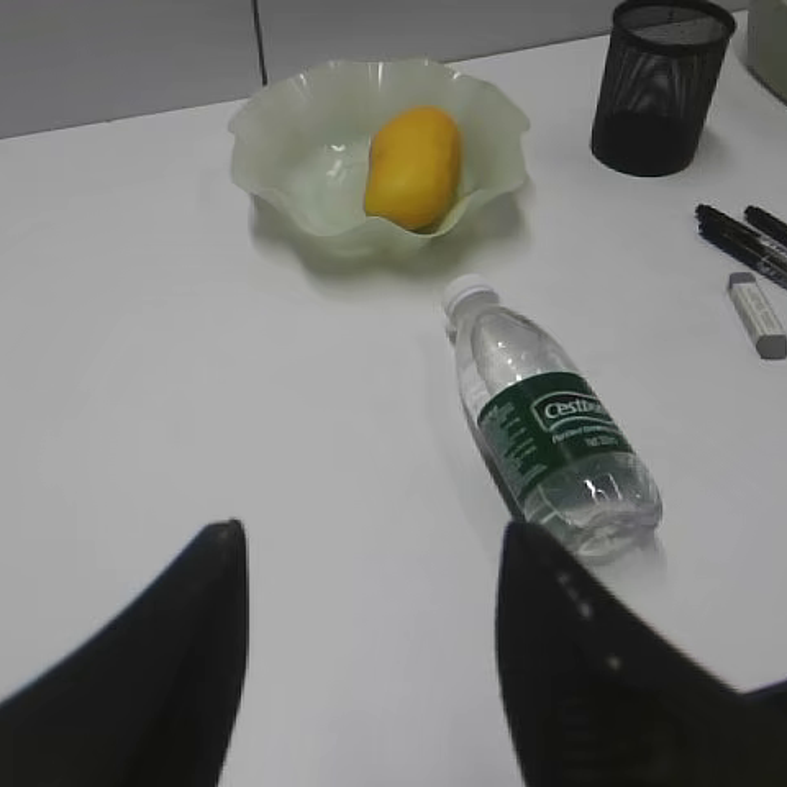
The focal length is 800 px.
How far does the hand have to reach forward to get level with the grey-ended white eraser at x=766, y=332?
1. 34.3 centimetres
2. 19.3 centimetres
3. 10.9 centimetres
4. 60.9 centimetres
1

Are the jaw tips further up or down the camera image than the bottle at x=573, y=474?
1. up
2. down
2

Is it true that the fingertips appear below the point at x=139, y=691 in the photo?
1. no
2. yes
1

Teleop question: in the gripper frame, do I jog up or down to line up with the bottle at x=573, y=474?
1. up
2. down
2

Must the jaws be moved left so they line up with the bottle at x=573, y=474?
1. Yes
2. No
2

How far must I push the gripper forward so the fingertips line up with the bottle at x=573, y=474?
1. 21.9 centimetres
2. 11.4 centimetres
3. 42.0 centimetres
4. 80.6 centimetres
1

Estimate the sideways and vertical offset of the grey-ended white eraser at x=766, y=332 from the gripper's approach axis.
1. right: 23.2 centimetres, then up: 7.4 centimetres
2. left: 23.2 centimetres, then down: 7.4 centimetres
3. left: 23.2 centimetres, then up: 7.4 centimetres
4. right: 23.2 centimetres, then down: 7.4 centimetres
4

